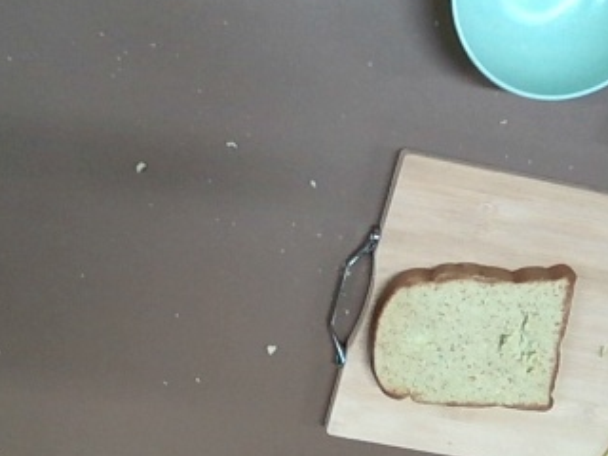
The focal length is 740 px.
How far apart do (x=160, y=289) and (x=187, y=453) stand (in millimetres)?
148

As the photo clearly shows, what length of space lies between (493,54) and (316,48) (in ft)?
0.372

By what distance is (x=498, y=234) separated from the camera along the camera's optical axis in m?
0.527

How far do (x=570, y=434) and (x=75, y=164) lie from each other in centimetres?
43.4

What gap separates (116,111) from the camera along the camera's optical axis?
49.7 cm

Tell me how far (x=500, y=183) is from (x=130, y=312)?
0.938ft

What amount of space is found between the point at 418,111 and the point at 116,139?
0.683 feet

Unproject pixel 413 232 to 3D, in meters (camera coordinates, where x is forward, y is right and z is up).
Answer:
(0.524, 0.077, -0.003)

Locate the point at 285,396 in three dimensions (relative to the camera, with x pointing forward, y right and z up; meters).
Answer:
(0.581, -0.015, -0.133)

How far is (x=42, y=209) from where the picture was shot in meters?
0.520

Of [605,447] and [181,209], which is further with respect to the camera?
[605,447]

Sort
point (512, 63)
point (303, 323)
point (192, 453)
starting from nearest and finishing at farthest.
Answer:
1. point (512, 63)
2. point (303, 323)
3. point (192, 453)

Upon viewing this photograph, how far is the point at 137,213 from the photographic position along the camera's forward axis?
523 mm

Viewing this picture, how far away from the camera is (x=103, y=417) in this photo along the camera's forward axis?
58.2cm

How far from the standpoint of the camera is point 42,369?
566mm

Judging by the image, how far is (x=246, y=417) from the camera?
58.6 centimetres

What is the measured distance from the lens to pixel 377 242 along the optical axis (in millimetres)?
527

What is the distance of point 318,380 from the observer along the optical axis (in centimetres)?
57.8

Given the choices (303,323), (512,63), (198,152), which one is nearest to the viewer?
(512,63)

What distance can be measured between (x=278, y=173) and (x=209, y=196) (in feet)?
0.168

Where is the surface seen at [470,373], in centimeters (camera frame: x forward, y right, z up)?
(54.6, 12.2, -10.7)

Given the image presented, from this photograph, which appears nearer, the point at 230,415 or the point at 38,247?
the point at 38,247

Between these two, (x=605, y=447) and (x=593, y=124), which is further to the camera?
(x=605, y=447)
